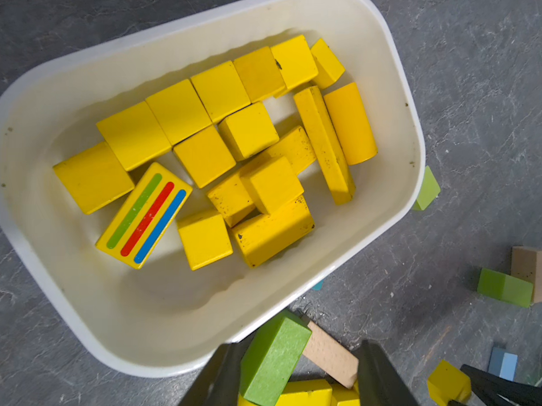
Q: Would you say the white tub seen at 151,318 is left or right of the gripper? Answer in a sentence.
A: Measured against the claw, the white tub seen at 151,318 lies left.
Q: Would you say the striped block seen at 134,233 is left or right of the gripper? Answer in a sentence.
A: Measured against the claw, the striped block seen at 134,233 lies left.
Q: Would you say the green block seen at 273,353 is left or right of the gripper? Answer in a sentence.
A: Measured against the claw, the green block seen at 273,353 lies left.
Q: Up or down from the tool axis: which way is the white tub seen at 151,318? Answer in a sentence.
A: In gripper coordinates, the vertical direction toward the white tub seen at 151,318 is down.
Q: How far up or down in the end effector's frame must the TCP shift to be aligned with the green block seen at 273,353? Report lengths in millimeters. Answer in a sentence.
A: The gripper's vertical error to the green block seen at 273,353, expressed in its own frame, is 111 millimeters down.
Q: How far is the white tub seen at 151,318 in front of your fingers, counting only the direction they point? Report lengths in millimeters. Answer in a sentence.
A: Along the tool axis, the white tub seen at 151,318 sits beyond the tool tip by 77 millimeters.
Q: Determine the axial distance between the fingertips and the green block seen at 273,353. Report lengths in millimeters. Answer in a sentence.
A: The forward distance from the fingertips along the tool axis to the green block seen at 273,353 is 85 millimeters.
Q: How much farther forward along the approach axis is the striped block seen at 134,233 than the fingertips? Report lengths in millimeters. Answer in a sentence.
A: The along-axis distance from the fingertips to the striped block seen at 134,233 works out to 87 millimeters.
